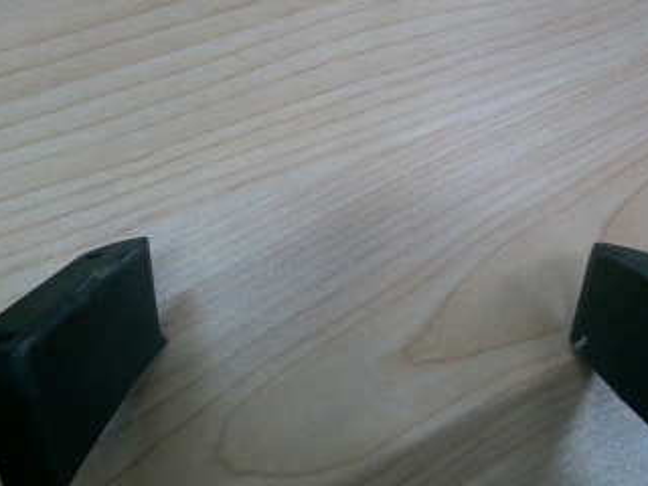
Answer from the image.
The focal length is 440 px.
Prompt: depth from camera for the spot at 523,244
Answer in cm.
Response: 10.6cm.

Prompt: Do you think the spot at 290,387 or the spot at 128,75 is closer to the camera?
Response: The spot at 290,387.

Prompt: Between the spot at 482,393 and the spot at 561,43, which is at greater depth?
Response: The spot at 561,43.

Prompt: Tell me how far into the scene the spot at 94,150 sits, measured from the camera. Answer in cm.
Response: 11.6cm.

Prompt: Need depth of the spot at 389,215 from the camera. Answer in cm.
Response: 10.9cm.

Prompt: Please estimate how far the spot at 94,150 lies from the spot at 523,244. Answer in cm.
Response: 11.2cm.

